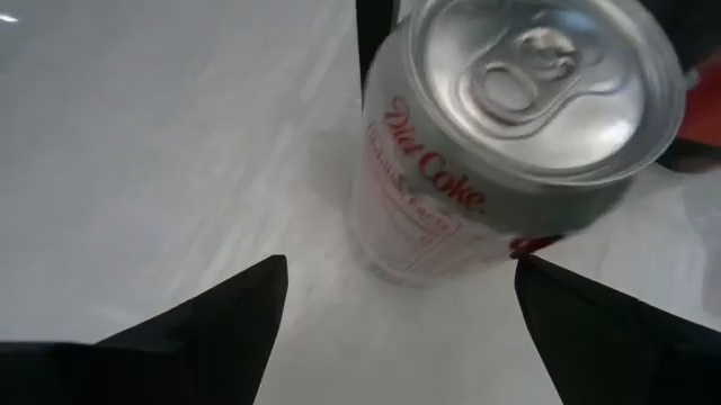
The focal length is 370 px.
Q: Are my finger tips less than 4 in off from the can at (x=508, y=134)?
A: Yes
